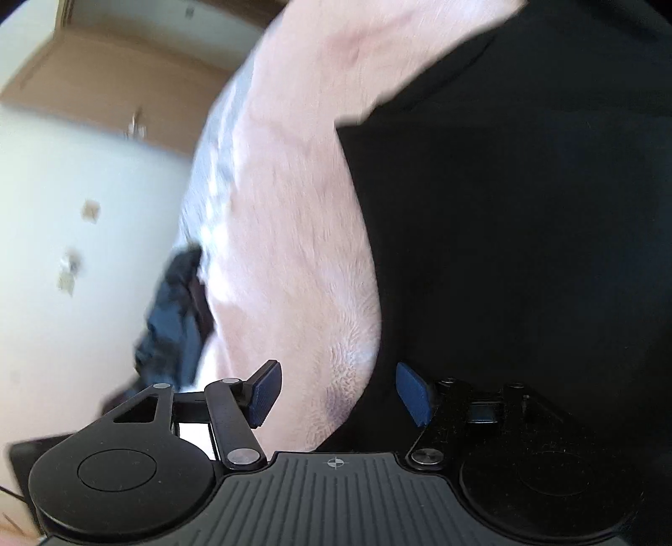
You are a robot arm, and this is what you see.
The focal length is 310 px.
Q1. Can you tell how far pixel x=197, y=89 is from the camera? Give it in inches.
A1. 56.2in

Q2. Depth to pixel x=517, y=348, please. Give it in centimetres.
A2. 10.6cm

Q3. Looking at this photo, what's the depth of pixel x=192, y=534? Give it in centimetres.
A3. 3.5cm

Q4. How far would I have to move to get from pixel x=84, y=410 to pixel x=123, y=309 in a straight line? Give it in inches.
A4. 22.1in

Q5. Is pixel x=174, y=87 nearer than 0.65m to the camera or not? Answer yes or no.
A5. no

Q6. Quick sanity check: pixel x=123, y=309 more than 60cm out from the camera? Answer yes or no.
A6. yes

